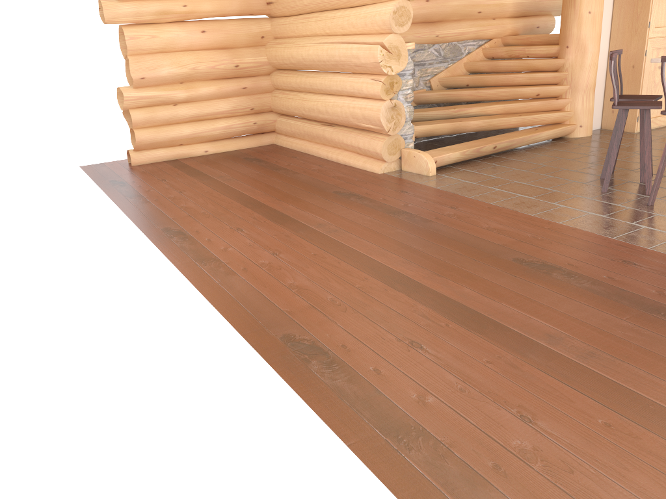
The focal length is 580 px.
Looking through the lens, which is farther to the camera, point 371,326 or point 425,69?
point 425,69

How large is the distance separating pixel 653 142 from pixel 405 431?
7043mm

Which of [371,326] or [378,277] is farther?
[378,277]

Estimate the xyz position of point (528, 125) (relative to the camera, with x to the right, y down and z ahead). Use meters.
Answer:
(2.81, -1.78, 8.28)

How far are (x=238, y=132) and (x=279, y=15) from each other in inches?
75.2

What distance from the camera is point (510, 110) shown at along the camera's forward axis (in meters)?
8.31

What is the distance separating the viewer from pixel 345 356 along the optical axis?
3.20 meters

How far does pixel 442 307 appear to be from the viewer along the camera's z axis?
12.1 ft

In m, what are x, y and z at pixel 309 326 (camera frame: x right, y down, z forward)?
(-0.15, 0.47, 3.55)

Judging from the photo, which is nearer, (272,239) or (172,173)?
(272,239)

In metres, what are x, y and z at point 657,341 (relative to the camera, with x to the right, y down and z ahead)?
(1.77, 0.50, 3.14)

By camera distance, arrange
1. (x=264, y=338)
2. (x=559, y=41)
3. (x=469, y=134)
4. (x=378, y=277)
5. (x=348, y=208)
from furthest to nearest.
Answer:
(x=469, y=134), (x=559, y=41), (x=348, y=208), (x=378, y=277), (x=264, y=338)

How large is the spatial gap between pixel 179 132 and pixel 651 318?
23.6 ft

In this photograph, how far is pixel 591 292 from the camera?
12.3 feet

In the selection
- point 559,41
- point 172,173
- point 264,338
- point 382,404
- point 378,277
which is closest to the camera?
point 382,404

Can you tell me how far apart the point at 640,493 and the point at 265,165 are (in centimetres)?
661

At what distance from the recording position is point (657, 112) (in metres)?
8.78

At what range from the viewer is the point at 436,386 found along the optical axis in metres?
2.88

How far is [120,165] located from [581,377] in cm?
761

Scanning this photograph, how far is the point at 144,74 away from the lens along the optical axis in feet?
27.1

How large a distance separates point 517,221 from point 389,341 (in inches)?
94.2

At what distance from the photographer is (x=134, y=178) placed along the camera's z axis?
308 inches

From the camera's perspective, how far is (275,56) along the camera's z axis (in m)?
8.80
